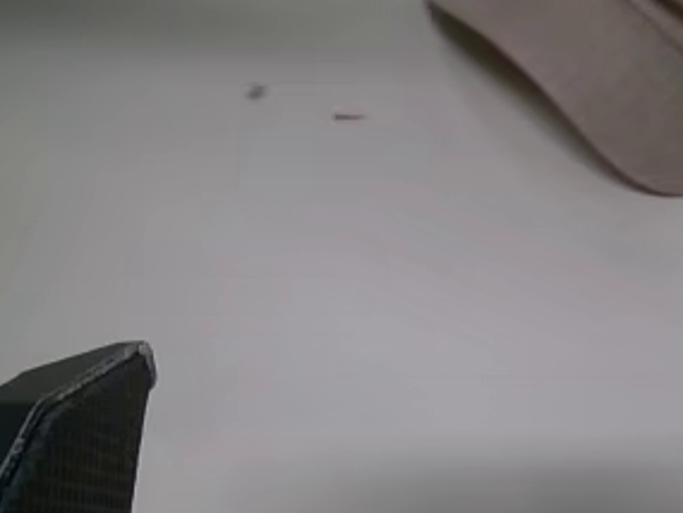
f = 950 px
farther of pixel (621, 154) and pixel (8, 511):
Pixel (621, 154)
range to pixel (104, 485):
85 mm
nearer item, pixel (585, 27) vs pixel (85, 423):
Pixel (85, 423)
